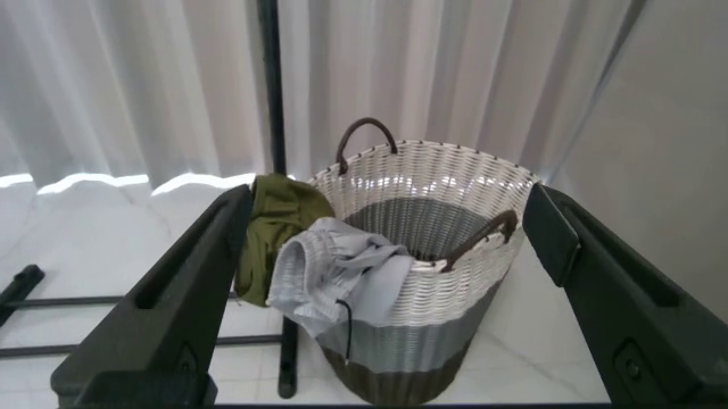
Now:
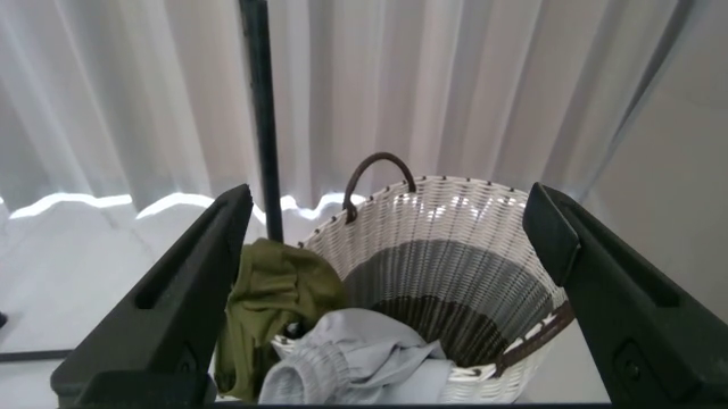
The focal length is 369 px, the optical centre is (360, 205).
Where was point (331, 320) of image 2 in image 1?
[324, 220]
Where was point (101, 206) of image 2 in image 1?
[119, 184]
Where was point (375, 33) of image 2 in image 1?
[367, 27]
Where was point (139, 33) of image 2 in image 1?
[158, 27]
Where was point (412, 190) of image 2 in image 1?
[394, 151]
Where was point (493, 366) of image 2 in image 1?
[444, 261]
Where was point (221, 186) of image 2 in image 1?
[228, 168]
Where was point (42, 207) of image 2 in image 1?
[65, 185]
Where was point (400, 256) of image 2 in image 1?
[386, 211]
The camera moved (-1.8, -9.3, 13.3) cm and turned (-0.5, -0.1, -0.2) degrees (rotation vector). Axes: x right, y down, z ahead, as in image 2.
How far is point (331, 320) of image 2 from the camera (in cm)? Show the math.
In image 1: (324, 220)
Lens distortion: small
Without the rotation = (324, 220) rotated by (0.5, 0.1, 0.2) degrees = (325, 217)
Parallax in y = 217 − 320 = -103 px
Pixels from centre = 217 − 205 = 12 px
Depth = (focal length × move down − pixels from centre × move ahead) / parallax = (369 × (-9.3) − 12 × 13.3) / (-103) = (-3431.7 − 159.6) / (-103) = -3591.3 / (-103) = 34.9 cm
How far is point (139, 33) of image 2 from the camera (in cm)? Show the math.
In image 1: (158, 27)
Lens distortion: small
Without the rotation = (158, 27) rotated by (0.5, 0.1, 0.2) degrees = (159, 22)
Parallax in x = 159 − 139 = 20 px
Pixels from centre = 159 − 360 = -201 px
Depth = (focal length × move right − pixels from centre × move ahead) / parallax = (369 × (-1.8) − (-201) × 13.3) / 20 = (-664.2 − (-2673.3)) / 20 = 2009.1 / 20 = 100.5 cm
